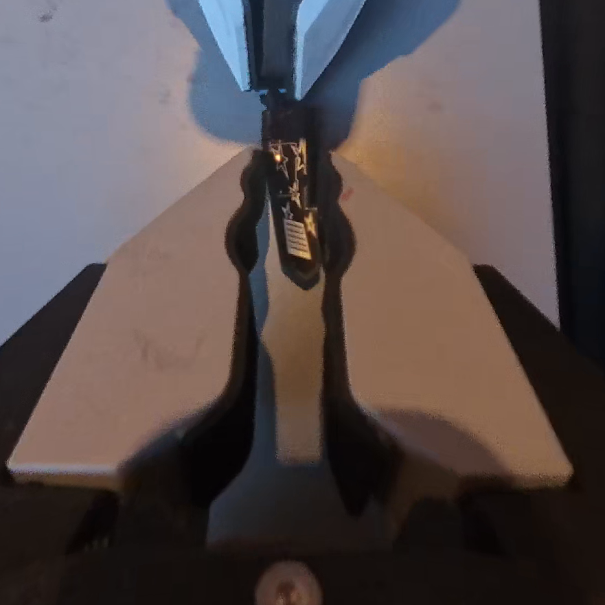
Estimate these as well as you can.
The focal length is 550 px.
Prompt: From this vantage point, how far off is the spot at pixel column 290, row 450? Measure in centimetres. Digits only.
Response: 15.1

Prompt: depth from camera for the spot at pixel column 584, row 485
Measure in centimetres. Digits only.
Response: 6.8

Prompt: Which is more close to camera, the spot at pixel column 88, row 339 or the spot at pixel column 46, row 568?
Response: spot at pixel column 46, row 568

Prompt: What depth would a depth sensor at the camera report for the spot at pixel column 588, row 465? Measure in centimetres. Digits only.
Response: 6.9

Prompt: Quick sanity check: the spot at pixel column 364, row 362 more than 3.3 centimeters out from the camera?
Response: Yep

